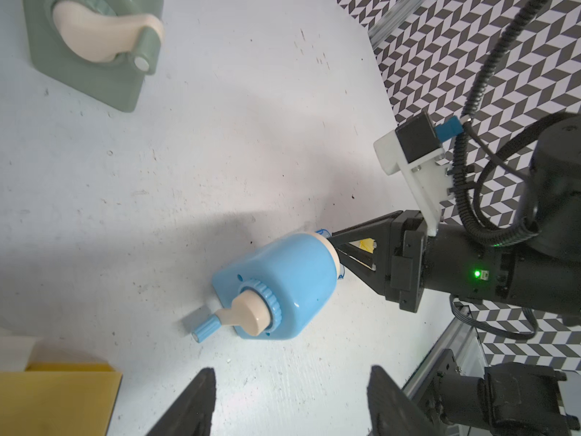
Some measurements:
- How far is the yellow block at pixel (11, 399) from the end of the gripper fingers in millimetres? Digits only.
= 107
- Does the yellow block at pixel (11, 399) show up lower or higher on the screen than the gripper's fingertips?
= lower
